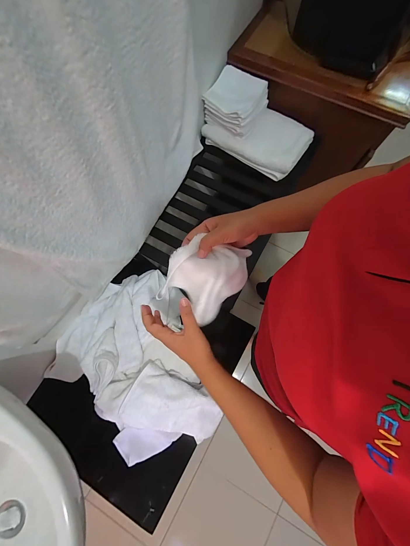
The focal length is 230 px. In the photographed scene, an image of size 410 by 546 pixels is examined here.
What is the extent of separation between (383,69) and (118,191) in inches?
33.80

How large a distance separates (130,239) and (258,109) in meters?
0.60

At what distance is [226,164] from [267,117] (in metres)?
0.20

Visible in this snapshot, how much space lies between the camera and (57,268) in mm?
476

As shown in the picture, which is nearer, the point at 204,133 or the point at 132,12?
the point at 132,12

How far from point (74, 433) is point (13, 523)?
0.18 meters

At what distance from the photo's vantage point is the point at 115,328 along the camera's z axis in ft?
2.17

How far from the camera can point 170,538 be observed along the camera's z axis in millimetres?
1006

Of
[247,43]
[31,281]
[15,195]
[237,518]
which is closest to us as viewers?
[15,195]

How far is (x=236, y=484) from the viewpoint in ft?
3.53

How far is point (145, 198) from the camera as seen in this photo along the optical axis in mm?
629

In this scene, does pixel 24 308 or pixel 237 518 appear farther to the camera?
pixel 237 518

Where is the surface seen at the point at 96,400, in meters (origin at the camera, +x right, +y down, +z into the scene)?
(-0.280, 0.331, 0.590)

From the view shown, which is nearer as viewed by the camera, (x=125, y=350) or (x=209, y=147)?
(x=125, y=350)

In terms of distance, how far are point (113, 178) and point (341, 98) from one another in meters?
0.73

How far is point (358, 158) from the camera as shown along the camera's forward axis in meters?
0.83

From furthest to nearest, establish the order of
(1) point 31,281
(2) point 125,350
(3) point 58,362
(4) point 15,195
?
1. (3) point 58,362
2. (2) point 125,350
3. (1) point 31,281
4. (4) point 15,195

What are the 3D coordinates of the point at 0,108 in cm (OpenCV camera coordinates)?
(-23.9, -19.1, 26.8)

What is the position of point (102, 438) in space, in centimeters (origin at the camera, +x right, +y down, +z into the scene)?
(-29.7, 47.9, 65.8)

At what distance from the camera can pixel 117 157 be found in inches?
18.29

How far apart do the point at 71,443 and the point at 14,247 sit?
0.58m

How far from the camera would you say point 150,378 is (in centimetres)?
57.8

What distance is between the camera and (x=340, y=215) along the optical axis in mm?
250
